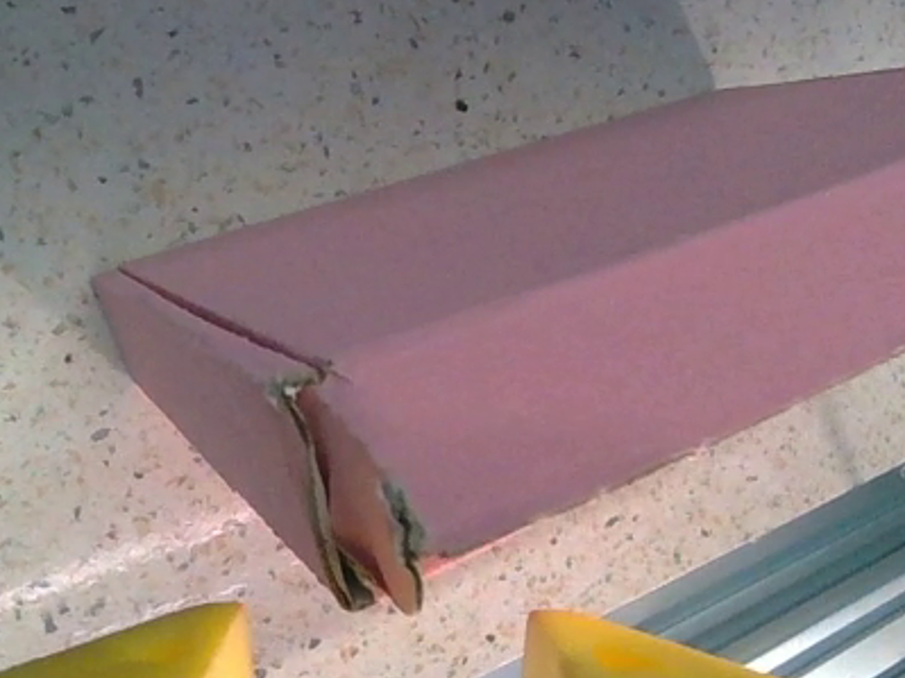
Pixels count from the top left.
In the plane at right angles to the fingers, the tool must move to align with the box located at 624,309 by 0.028 m right and 0.027 m up.
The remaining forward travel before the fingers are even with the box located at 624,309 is 0.029 m.
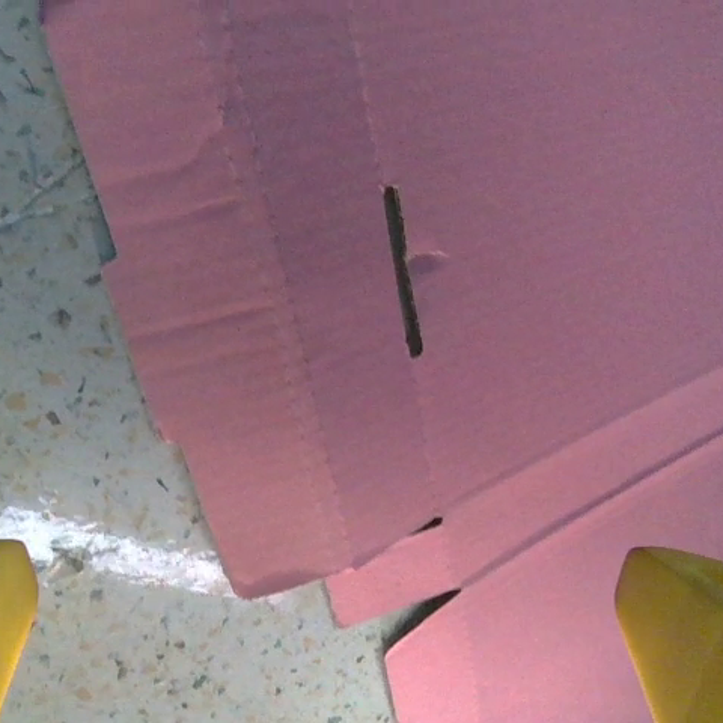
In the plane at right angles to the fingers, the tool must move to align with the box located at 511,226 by 0.047 m right and 0.036 m up.
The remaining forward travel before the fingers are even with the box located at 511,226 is 0.081 m.
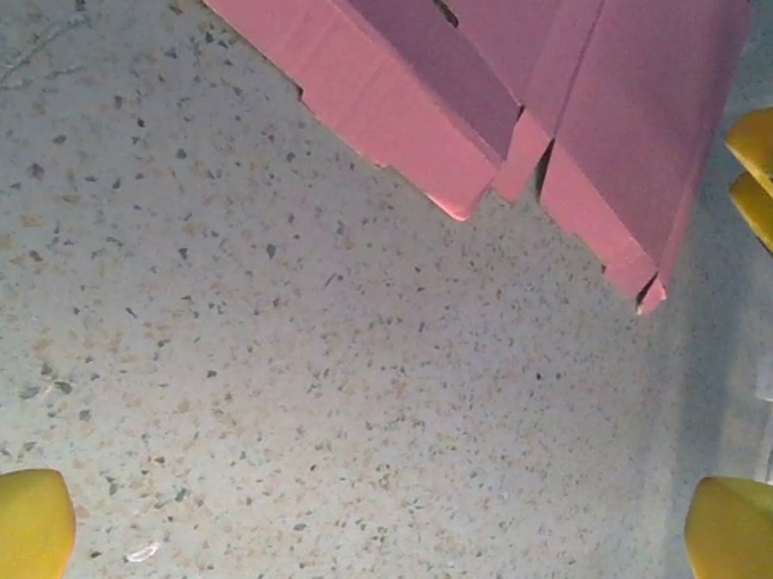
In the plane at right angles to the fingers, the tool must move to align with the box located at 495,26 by 0.045 m right and 0.051 m up.
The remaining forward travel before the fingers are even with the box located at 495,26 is 0.193 m.
